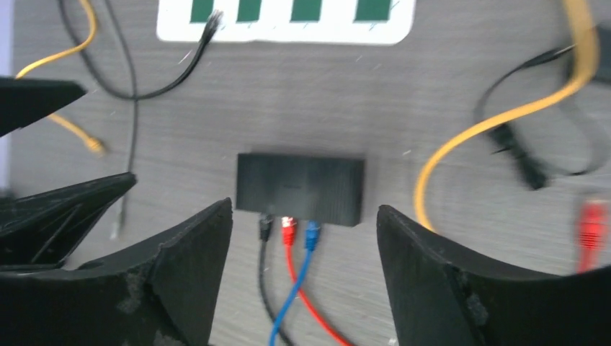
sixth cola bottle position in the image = sixth cola bottle not visible
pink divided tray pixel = pink divided tray not visible
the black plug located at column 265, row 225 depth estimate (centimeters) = 35.2
